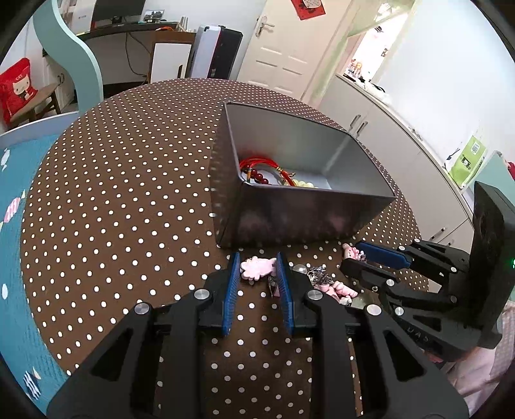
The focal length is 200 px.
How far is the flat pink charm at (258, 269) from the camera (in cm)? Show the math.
True size ≈ 1.5 cm
Edges: (258, 258), (258, 280)
Apparent size = 280 - 258 = 22 px
Depth = focal length * true size / apparent size = 200 * 1.5 / 22 = 13.6 cm
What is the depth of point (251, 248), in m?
0.145
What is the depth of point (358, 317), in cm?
6.6
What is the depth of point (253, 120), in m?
0.158
